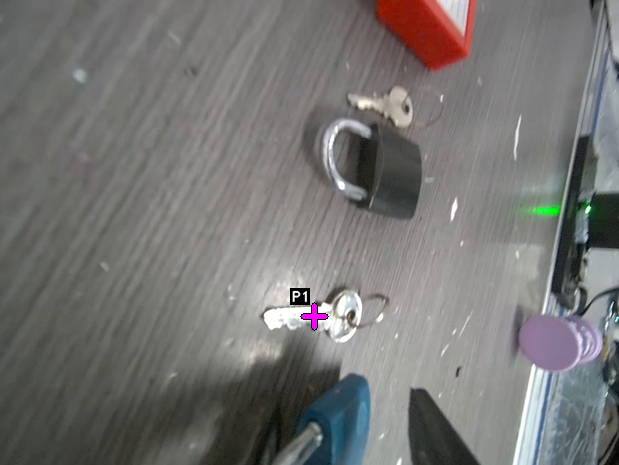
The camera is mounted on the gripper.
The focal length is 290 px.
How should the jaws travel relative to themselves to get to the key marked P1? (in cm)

left: 1 / up: 2 / forward: 2

